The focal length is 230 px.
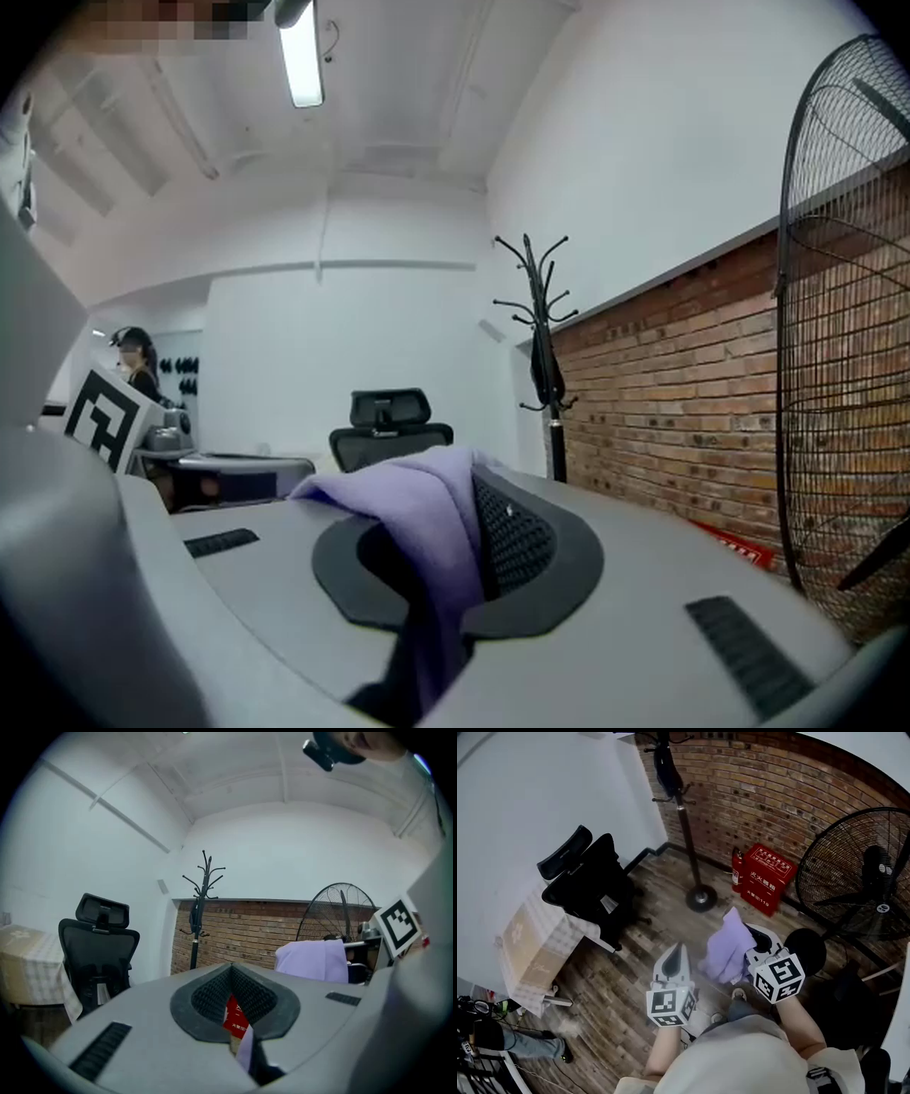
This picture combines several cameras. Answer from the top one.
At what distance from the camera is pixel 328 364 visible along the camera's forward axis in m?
1.525

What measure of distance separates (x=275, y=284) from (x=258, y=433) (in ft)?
3.769

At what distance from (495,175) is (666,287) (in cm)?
185.5

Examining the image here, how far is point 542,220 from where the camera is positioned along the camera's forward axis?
1.164m

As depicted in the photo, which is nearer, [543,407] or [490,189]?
[543,407]

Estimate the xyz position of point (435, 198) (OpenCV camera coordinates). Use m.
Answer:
(-0.186, -1.560, 1.865)

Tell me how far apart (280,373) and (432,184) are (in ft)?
7.054

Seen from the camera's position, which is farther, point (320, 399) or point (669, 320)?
point (320, 399)

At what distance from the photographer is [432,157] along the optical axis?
5.755 feet

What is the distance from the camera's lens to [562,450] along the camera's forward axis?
0.763m

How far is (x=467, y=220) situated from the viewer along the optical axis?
1.900 meters

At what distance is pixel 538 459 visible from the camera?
155.0cm

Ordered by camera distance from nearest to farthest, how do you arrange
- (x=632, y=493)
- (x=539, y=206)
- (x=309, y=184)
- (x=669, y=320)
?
(x=669, y=320)
(x=632, y=493)
(x=539, y=206)
(x=309, y=184)

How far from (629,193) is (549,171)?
646mm

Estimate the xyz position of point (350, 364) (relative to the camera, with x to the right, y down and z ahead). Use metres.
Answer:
(-0.743, 0.003, 1.558)

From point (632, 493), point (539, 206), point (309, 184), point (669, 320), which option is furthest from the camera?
point (309, 184)

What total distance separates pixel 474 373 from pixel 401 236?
1.285 m

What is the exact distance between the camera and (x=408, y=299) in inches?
67.46

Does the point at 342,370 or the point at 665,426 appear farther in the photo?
the point at 342,370

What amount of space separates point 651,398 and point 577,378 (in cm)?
46.8

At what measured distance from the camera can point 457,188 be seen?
193.4 cm

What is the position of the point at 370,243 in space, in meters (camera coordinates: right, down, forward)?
(-0.692, -0.974, 1.675)

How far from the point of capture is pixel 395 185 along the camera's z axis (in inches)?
70.91
